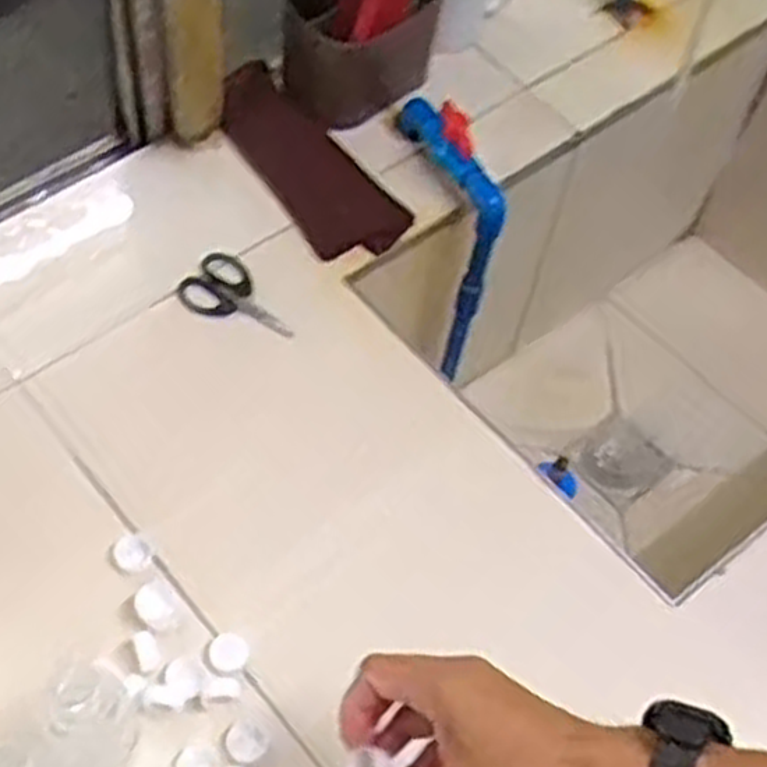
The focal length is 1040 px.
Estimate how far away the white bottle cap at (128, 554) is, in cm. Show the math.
Edges: (109, 555), (152, 555)
True size across the line of sight ≈ 3.3 cm
Size in pixels = 152 − 109 = 43 px
Distance = focal length × true size / size in pixels = 1040 × 3.3 / 43 = 79.8 cm
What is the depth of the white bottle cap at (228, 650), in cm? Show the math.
Edges: (206, 651), (250, 651)
True size across the line of sight ≈ 3.2 cm
Size in pixels = 250 − 206 = 44 px
Distance = focal length × true size / size in pixels = 1040 × 3.2 / 44 = 75.6 cm
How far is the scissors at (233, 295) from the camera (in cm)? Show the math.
Edges: (178, 300), (290, 329)
True size across the line of sight ≈ 10.1 cm
Size in pixels = √((290 − 178)² + (329 − 300)²) = 116 px
Distance = focal length × true size / size in pixels = 1040 × 10.1 / 116 = 90.6 cm
